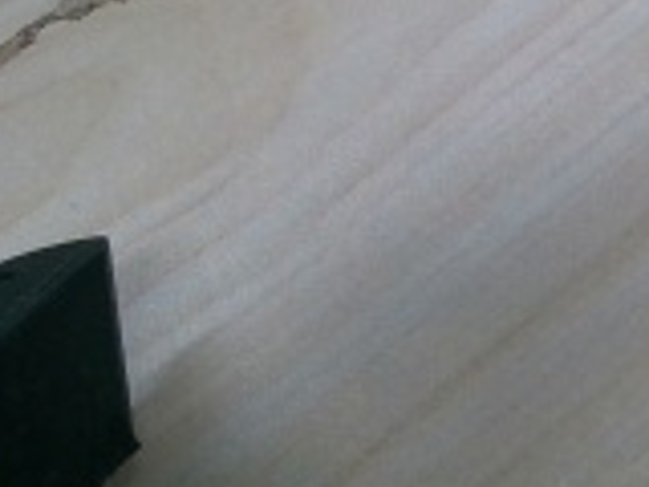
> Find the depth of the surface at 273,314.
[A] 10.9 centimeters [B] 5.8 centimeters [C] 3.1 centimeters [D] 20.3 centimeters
A
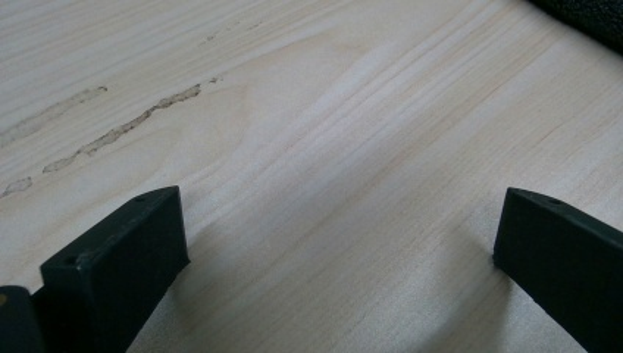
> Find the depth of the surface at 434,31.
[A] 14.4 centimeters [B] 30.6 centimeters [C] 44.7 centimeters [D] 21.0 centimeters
A
